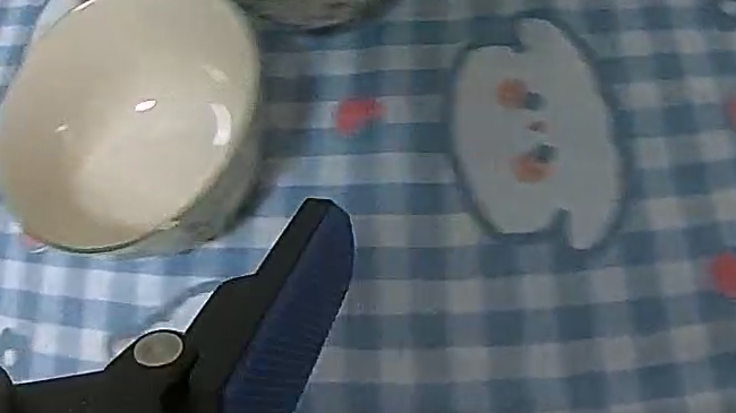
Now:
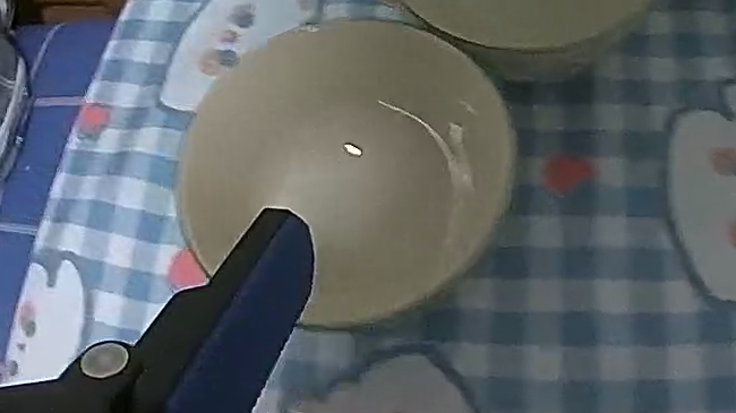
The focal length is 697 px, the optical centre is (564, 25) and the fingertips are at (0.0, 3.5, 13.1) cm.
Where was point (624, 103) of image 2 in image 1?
[414, 43]
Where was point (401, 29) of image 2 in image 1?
out of view
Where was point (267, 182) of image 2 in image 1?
[72, 139]
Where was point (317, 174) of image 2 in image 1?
[117, 131]
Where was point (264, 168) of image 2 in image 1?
[69, 125]
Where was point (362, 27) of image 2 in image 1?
out of view
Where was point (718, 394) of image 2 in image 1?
[502, 328]
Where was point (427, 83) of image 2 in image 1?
[196, 36]
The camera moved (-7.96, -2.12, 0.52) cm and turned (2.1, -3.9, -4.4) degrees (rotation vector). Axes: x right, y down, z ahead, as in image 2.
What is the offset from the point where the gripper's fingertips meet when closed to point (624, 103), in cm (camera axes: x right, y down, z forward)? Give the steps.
In image 1: (414, 43)
Lens distortion: small
Without the rotation = (414, 43) rotated by (-2.1, 3.9, 4.4) degrees = (461, 59)
Parallax in x = 461 − 624 = -163 px
Pixels from centre = 461 − 564 = -103 px
Depth = (focal length × move right − pixels from centre × move ahead) ÷ parallax = (697 × (-7.96) − (-103) × 0.52) ÷ (-163) = (-5548.12 − (-53.56)) ÷ (-163) = -5494.56 ÷ (-163) = 33.7 cm
Right of the camera = (x − centre x) × depth ÷ focal length = (624 − 564) × 33.7 ÷ 697 = 2.9 cm
Down from the camera = (y − centre y) × depth ÷ focal length = (103 − 25) × 33.7 ÷ 697 = 3.8 cm
From the fingertips = (right, down, depth) − fingertips = (2.9, 3.8, 33.7) − (0.0, 3.5, 13.1) = (2.9, 0.3, 20.6) cm
Between the fingers? no
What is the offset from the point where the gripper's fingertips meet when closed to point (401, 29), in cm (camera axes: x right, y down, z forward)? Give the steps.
In image 1: out of view, so can't triangulate
Estimated depth ≈ 27.0 cm
Right of the camera ≈ -6.5 cm
Down from the camera ≈ 0.2 cm
From the fingertips = (right, down, depth) − fingertips = (-6.5, 0.2, 27.0) − (0.0, 3.5, 13.1) = (-6.5, -3.3, 13.9) cm
Between the fingers? no
